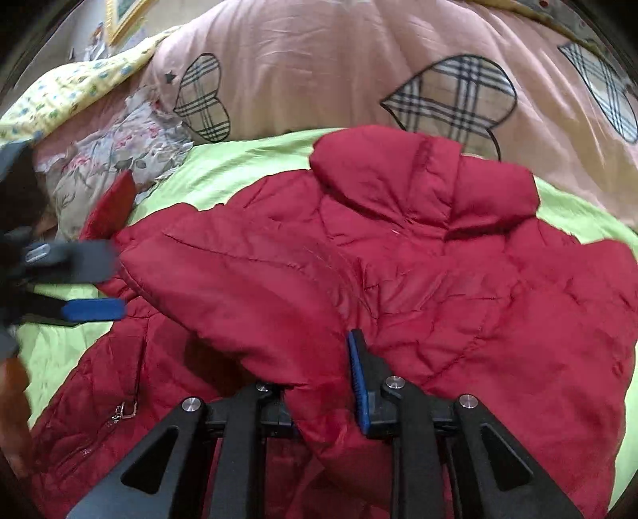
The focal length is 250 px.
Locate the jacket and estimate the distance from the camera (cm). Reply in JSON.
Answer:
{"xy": [458, 287], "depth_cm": 16.3}

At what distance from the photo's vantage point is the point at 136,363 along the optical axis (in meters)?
0.139

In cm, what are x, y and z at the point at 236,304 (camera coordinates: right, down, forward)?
(-3.6, 1.3, 9.6)

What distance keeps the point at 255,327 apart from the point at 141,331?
0.142 metres

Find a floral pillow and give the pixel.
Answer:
(119, 147)

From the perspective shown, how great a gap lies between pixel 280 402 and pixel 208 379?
83 millimetres

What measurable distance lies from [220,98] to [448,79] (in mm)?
408

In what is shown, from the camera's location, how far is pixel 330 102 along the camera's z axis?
0.313 m

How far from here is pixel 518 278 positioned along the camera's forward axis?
156 mm

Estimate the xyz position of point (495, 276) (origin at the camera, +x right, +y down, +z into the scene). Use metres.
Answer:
(0.138, 0.004, 0.162)

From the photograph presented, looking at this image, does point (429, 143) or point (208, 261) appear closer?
point (208, 261)

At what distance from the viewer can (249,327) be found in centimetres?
9.0

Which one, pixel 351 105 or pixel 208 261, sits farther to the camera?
pixel 351 105

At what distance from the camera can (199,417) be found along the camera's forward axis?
0.201 ft

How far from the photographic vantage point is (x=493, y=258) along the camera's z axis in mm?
179

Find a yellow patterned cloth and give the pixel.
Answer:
[67,92]

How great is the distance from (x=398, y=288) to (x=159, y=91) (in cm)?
67.3

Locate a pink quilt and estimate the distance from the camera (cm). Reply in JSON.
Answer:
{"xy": [319, 67], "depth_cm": 27.3}

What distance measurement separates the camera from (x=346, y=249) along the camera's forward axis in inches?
8.04

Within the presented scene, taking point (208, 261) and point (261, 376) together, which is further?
point (208, 261)

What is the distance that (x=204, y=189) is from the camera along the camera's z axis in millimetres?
354
